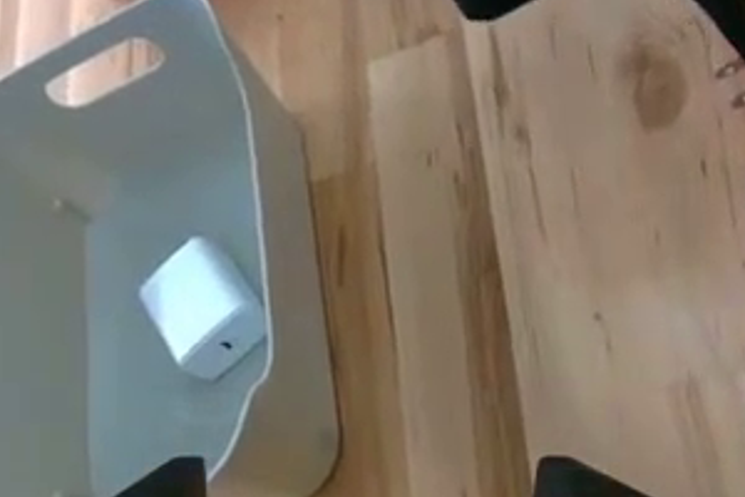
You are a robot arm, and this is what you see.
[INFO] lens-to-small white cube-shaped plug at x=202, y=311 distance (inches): 13
